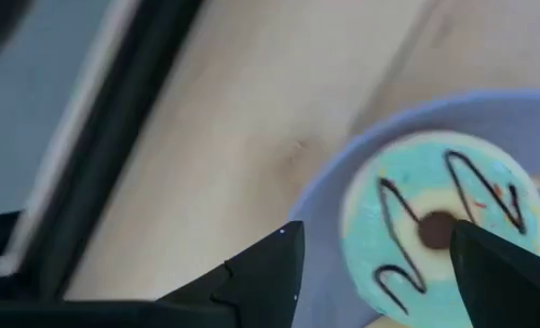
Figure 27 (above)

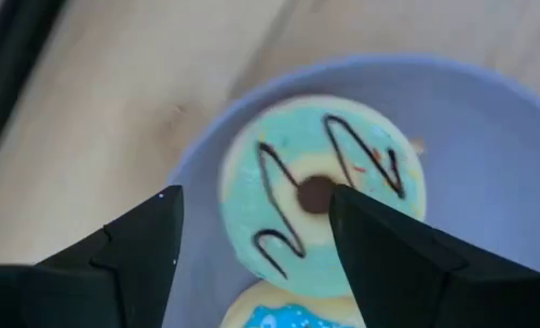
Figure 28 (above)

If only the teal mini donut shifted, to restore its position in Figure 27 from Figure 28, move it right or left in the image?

right

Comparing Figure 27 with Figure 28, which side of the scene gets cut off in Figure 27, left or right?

right

